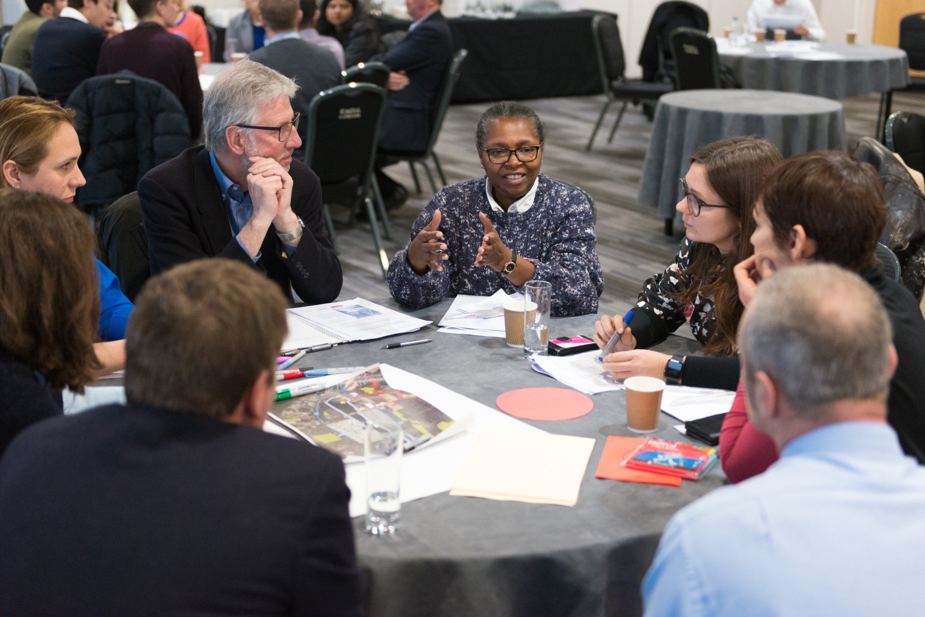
the tall drinking glass near (383, 475) physical width (cm) = 5
the colourful printed leaflet z-depth (cm) = 228
real distance the colourful printed leaflet near (672, 458) to the tall drinking glass near (383, 475) (cm) = 51
length estimate for the tall drinking glass near (383, 475) (cm) = 19
